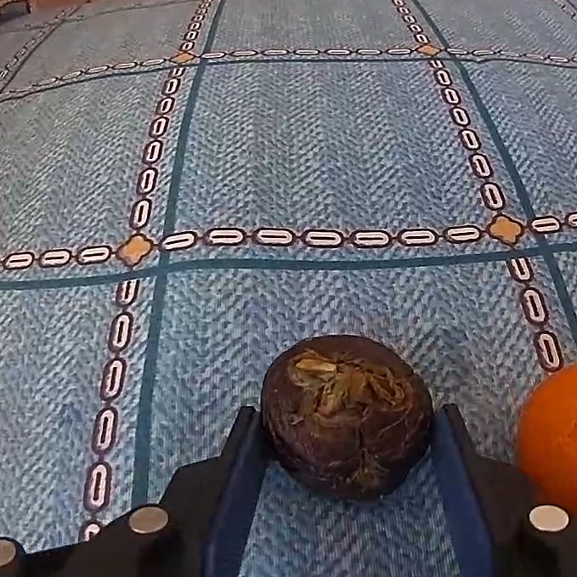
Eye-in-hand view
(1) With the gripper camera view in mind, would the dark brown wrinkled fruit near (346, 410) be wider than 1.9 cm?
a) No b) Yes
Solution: b
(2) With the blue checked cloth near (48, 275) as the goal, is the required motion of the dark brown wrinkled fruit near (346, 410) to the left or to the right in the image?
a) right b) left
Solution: b
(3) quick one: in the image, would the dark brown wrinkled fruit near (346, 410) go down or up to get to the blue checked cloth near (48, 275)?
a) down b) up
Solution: b
